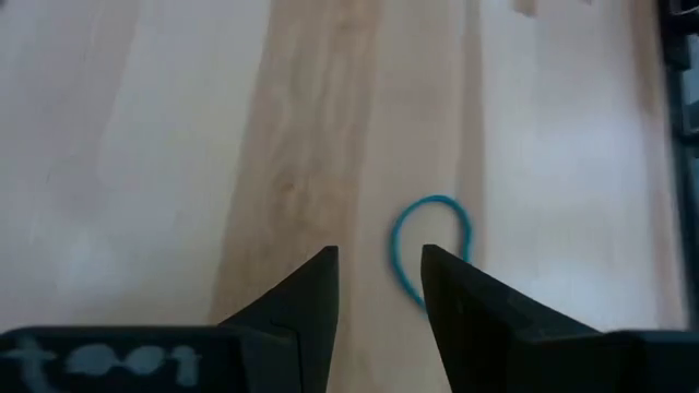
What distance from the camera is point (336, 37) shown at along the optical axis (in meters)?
0.15

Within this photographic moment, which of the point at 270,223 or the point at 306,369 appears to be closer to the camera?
the point at 306,369

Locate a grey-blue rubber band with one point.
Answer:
[395,241]

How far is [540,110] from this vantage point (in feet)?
0.58

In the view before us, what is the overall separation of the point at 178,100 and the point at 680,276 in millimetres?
256

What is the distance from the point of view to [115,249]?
11.0cm

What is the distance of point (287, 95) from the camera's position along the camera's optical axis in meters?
0.14

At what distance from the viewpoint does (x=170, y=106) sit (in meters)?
0.12

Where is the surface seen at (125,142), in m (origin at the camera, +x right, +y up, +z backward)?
(-0.075, 0.019, -0.116)

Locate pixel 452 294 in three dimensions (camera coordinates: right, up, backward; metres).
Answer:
(0.023, -0.022, -0.081)

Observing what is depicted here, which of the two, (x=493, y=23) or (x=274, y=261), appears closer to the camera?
(x=274, y=261)

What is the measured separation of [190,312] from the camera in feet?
0.37

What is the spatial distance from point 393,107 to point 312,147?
41mm

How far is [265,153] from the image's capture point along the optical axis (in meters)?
0.13

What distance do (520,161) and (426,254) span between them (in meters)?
0.09

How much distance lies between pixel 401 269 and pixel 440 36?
0.362ft

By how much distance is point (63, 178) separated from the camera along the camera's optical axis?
0.357 feet
